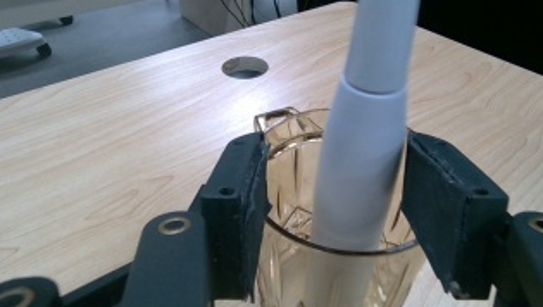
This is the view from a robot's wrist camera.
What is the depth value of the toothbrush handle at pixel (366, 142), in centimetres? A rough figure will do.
9 centimetres
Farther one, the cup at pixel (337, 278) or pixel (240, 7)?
pixel (240, 7)
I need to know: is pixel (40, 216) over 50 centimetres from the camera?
no
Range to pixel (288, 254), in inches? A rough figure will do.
5 inches
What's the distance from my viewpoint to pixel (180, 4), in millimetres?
1911 millimetres
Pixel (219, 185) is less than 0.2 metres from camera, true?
yes
